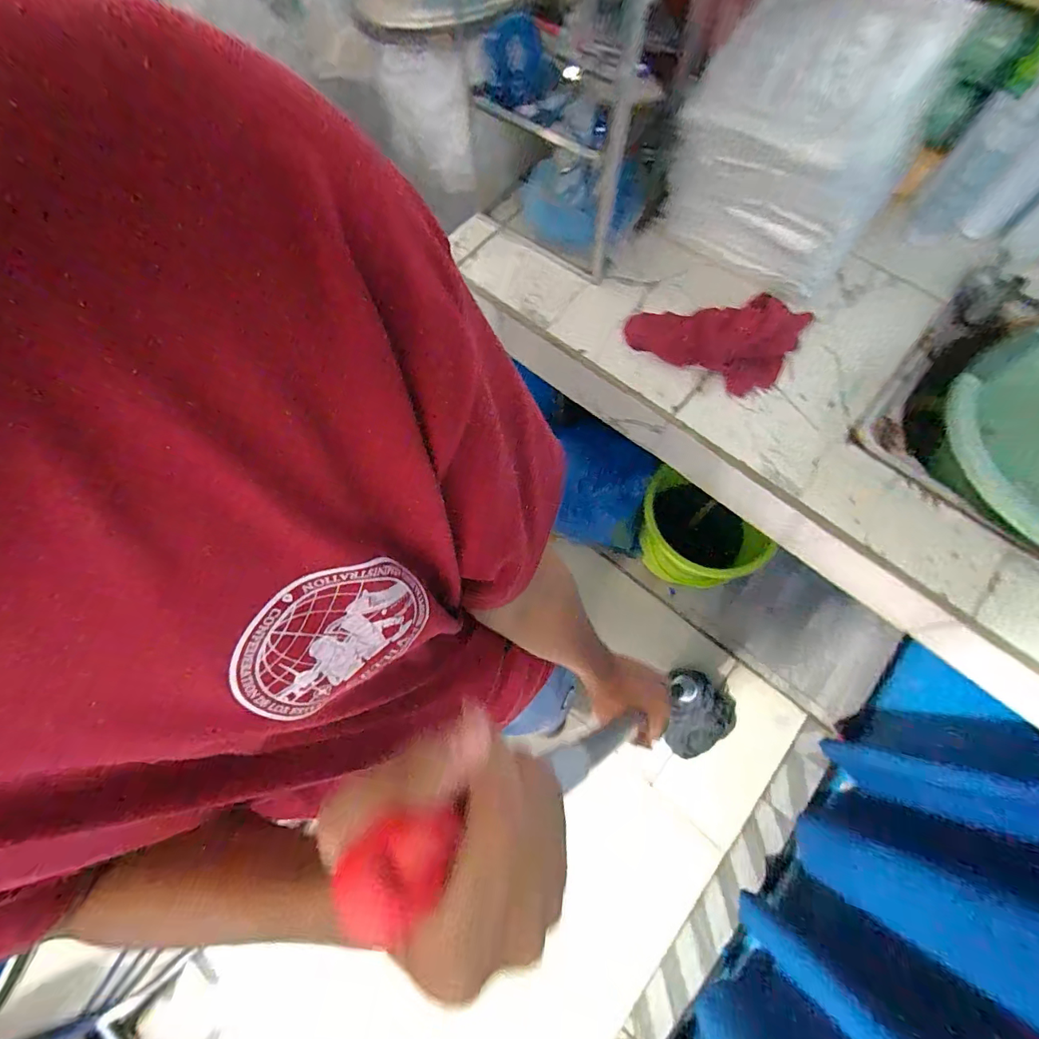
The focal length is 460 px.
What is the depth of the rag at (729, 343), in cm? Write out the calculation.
Edge pixels: (629, 317), (774, 383)
Actual size: about 22.3 cm
Size in the image = sqrt((774 - 629)^2 + (383 - 317)^2) = 159 px
Depth = focal length * actual size / size in the image = 460 * 22.3 / 159 = 64.5 cm
